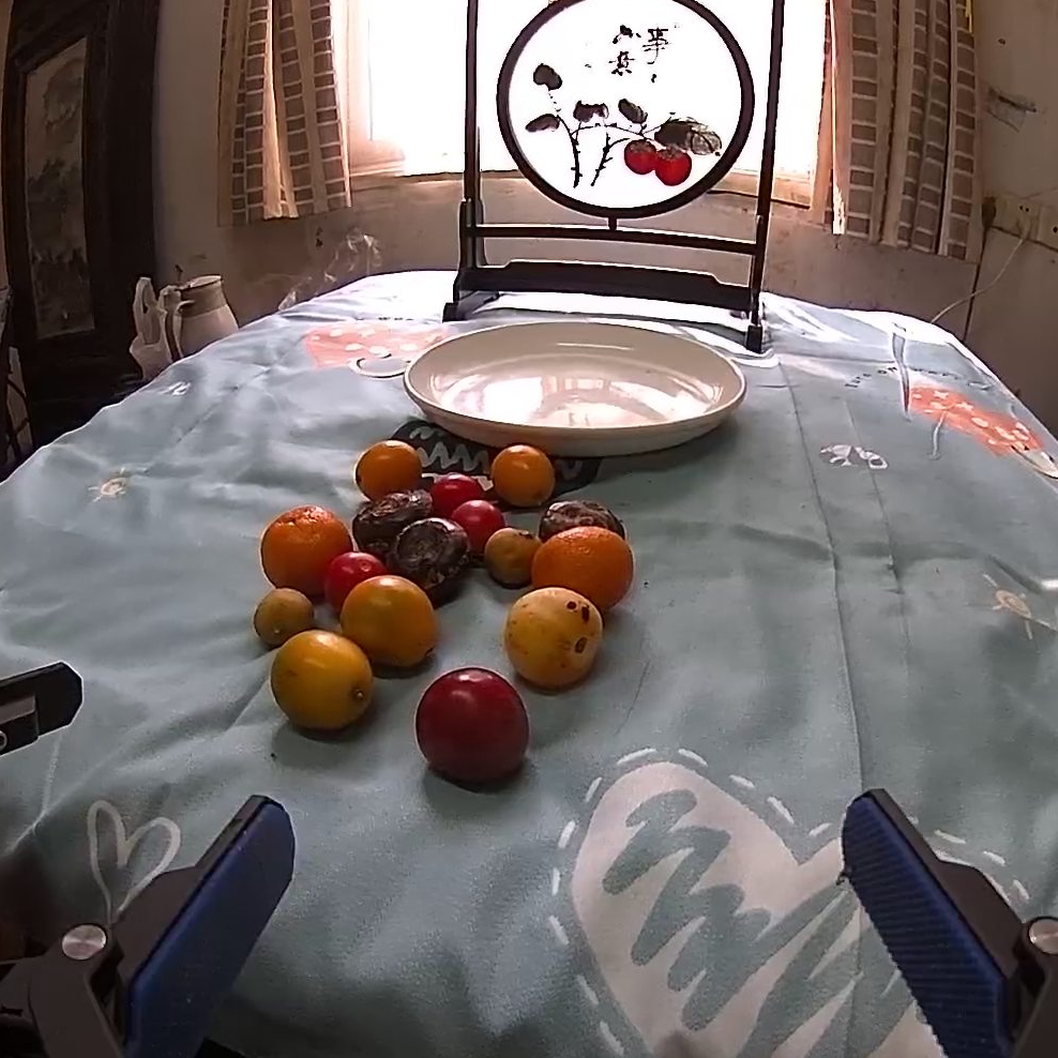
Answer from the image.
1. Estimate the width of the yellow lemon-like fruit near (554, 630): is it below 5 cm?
yes
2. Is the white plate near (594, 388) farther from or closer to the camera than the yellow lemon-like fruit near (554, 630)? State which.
farther
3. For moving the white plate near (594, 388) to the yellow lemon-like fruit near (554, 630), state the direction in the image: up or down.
down
